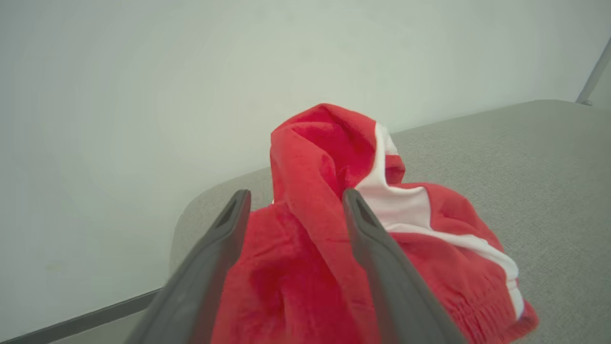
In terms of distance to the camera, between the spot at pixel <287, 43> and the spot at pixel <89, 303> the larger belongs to the spot at pixel <89, 303>.
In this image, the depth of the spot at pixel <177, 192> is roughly 43.1 cm.
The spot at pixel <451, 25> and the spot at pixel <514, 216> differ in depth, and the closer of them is the spot at pixel <514, 216>.
